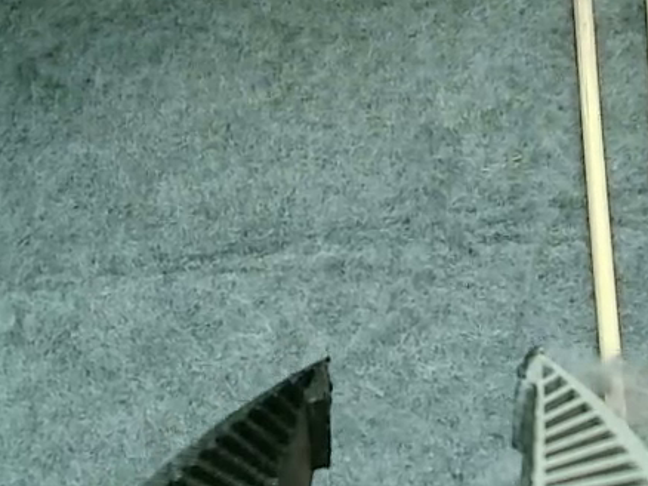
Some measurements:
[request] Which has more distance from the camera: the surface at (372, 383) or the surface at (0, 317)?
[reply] the surface at (0, 317)
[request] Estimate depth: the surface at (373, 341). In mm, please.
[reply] 211 millimeters
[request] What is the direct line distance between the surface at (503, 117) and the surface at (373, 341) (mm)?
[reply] 84 millimeters
